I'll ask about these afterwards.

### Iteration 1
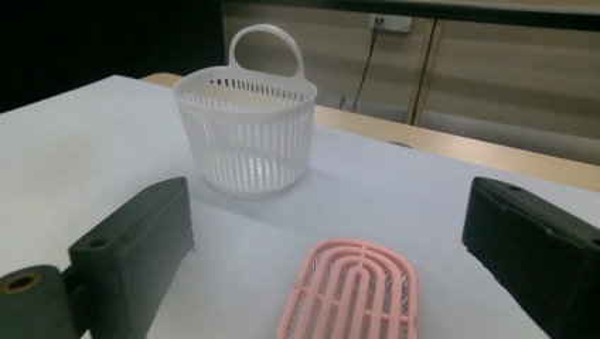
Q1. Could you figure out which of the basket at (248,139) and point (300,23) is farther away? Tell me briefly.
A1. Probably point (300,23).

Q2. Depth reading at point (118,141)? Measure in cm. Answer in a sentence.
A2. Point (118,141) sits about 39.3 centimetres away.

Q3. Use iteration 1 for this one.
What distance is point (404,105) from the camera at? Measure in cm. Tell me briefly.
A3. Estimated at 146.4 centimetres.

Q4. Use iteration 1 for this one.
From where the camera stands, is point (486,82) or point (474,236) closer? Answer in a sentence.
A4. The closer one is point (474,236).


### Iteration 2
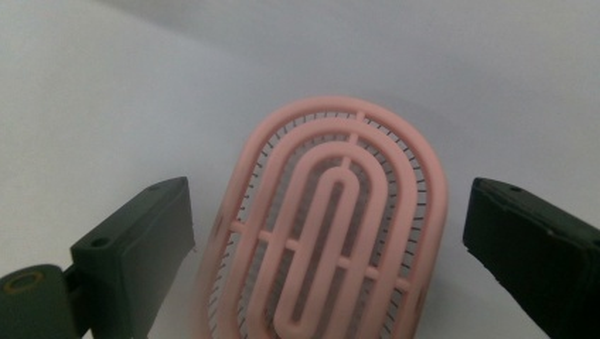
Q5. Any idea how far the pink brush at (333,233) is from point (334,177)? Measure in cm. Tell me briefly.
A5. Close to 1.9 centimetres.

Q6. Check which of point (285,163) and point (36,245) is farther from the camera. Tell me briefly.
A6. point (36,245)

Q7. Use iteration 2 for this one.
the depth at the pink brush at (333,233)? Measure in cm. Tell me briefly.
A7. 10.4 centimetres.


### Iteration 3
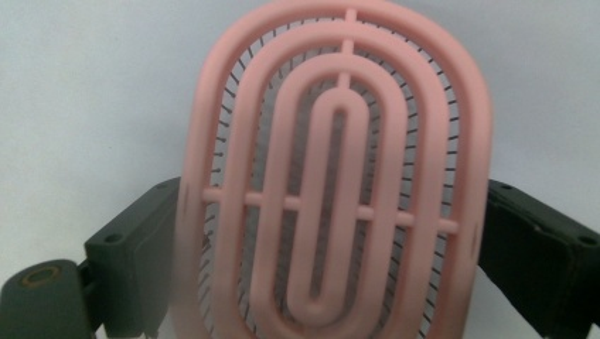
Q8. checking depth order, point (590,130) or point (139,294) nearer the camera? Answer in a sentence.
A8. That's point (139,294).

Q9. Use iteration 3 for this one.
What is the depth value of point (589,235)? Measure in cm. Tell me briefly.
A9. Approximately 6.1 centimetres.

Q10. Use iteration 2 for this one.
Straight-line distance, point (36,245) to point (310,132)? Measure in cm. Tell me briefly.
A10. About 14.1 centimetres, straight-line.

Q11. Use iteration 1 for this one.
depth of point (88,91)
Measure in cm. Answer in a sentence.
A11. The camera is 54.3 centimetres from point (88,91).

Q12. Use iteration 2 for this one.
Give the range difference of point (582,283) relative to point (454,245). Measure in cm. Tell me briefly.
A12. Just about -6.9 centimetres.

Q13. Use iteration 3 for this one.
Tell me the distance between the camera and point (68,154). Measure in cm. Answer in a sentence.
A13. I'd say 10.9 centimetres.

